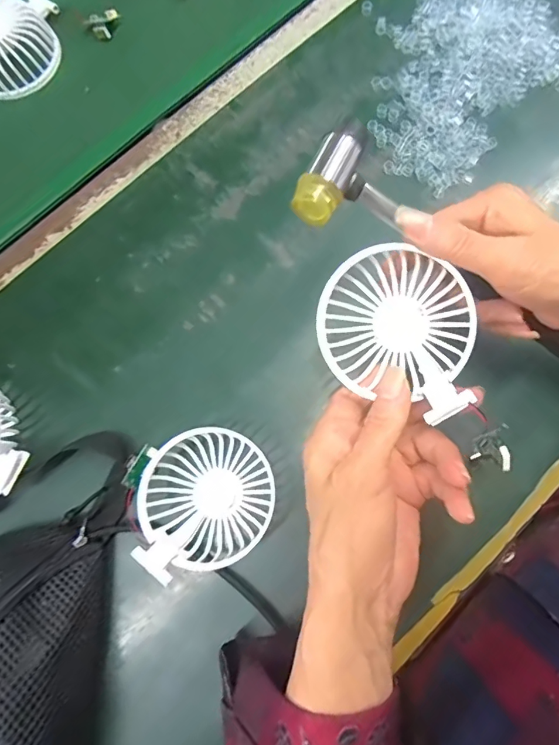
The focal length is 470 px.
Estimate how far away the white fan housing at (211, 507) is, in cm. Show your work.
Endpoints: (200, 427), (200, 573)
Real size ≈ 10.2 cm
Size in pixels = 573 - 427 = 146 px
Distance = focal length · real size / size in pixels = 470 · 10.2 / 146 = 32.8 cm
